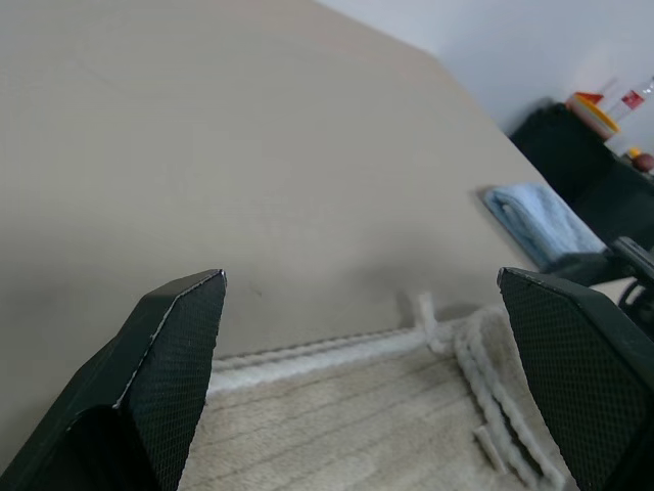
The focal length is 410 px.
What is the depth value of the point at column 219, row 216?
Options: 418 millimetres | 145 millimetres | 246 millimetres | 85 millimetres
246 millimetres
In this picture, how far from the camera is the point at column 302, row 338?
Options: 130 millimetres | 218 millimetres | 366 millimetres
218 millimetres
is the point at column 358, row 448 nearer to camera compared to the point at column 607, row 374
Options: No | Yes
No
Compare the point at column 549, row 300 with the point at column 212, row 225: which one is closer to the camera?
Options: the point at column 549, row 300 | the point at column 212, row 225
the point at column 549, row 300
Depth to the point at column 448, row 362, please.
Options: 260 millimetres | 545 millimetres
260 millimetres
Measure the point at column 549, row 300 to the point at column 358, row 448, straight line.
Options: 140 millimetres | 65 millimetres | 30 millimetres | 301 millimetres
140 millimetres
